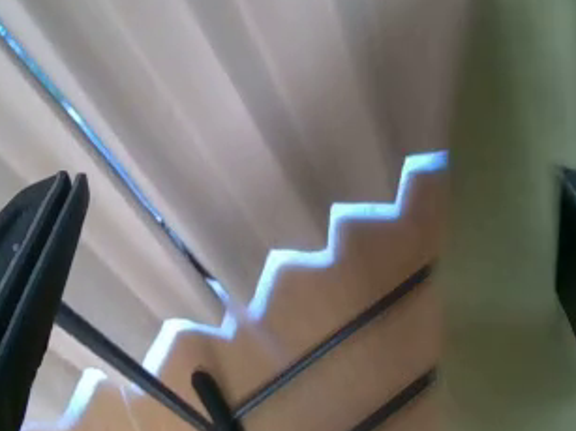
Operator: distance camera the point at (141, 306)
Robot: approx. 105.5 cm
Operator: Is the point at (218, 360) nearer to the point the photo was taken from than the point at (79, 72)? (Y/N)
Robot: N
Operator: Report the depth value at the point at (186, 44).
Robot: approx. 74.4 cm
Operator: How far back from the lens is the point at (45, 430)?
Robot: approx. 121.4 cm
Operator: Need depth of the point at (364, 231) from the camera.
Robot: approx. 124.3 cm
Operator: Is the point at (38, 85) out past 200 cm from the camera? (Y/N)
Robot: N
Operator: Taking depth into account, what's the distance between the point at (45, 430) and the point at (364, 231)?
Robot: approx. 76.3 cm
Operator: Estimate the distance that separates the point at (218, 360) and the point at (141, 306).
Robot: approx. 22.6 cm
